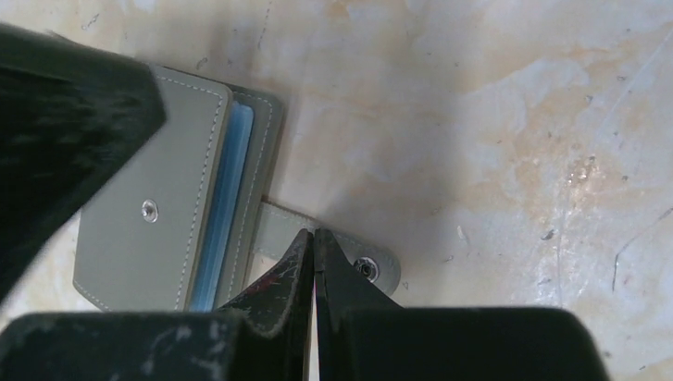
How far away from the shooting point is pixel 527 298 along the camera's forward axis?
0.135m

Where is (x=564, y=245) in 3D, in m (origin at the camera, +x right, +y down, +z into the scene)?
(0.073, 0.018, 0.130)

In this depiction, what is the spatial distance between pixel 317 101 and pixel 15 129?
0.109m

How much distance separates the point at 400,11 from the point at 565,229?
0.296 feet

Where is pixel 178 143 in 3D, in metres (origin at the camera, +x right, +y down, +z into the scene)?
(-0.055, -0.016, 0.136)

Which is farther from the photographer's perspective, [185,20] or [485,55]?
[185,20]

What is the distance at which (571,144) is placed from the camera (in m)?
0.126

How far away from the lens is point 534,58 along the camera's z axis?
12.6 centimetres

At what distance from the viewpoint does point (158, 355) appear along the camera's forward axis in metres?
0.031

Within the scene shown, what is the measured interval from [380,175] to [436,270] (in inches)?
1.53

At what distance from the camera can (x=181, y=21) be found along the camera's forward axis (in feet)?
0.528

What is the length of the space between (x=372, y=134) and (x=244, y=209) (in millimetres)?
57

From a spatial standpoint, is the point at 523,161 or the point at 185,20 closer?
the point at 523,161

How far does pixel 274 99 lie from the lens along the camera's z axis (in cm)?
15.2

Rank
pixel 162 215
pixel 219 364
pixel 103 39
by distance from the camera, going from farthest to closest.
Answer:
pixel 103 39
pixel 162 215
pixel 219 364

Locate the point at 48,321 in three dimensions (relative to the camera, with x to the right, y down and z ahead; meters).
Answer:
(-0.024, 0.011, 0.033)

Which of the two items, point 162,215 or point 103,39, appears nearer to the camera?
point 162,215

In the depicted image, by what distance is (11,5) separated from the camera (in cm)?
18.8

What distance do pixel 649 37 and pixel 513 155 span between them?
0.162ft

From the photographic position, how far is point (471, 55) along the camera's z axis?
5.16 inches

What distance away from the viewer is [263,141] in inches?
5.91

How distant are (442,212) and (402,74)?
0.163 ft

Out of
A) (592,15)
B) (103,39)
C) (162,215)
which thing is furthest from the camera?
(103,39)
